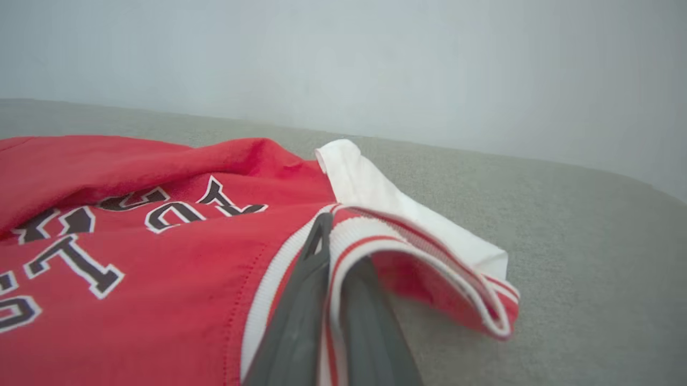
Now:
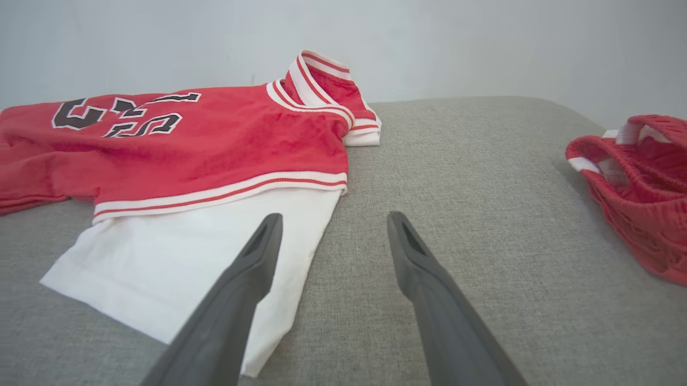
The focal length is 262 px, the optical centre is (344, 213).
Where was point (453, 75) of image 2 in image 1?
[542, 126]
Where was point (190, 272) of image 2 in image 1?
out of view
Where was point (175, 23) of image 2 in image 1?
[239, 17]
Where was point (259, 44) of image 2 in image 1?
[326, 54]
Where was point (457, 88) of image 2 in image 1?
[542, 142]
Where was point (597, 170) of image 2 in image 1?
out of view
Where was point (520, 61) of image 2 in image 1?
[627, 126]
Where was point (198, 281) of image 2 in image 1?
out of view
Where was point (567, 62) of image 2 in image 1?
[680, 137]
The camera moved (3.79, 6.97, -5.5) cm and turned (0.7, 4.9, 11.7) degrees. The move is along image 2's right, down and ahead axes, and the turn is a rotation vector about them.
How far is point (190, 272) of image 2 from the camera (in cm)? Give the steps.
In image 1: out of view, so can't triangulate
Depth by eye: about 14.2 cm
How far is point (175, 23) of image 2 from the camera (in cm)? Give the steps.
In image 1: (239, 17)
Lens distortion: too large to triangulate
Depth by eye: about 41.7 cm
